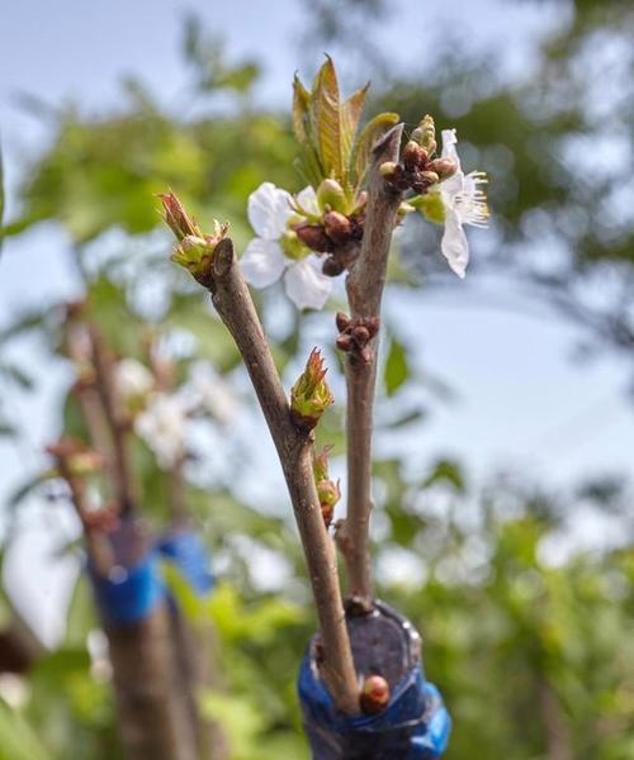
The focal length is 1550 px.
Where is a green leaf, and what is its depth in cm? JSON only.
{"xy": [327, 119], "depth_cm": 32.6}
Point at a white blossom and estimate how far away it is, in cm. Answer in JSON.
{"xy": [460, 207], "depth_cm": 34.6}
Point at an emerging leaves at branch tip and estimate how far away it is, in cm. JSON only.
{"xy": [190, 238], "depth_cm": 28.2}
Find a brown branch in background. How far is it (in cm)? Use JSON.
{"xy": [364, 360], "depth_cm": 31.2}
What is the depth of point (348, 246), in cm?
33.1
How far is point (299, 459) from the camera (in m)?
0.293
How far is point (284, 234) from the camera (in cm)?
35.2
